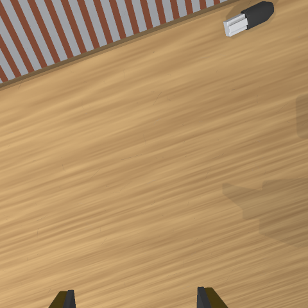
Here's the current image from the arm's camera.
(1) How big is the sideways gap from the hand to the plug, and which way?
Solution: Right 9.2 centimeters.
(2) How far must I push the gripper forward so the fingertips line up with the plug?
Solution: 16.3 centimeters.
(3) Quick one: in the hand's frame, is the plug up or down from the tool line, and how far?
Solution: Up 11.2 centimeters.
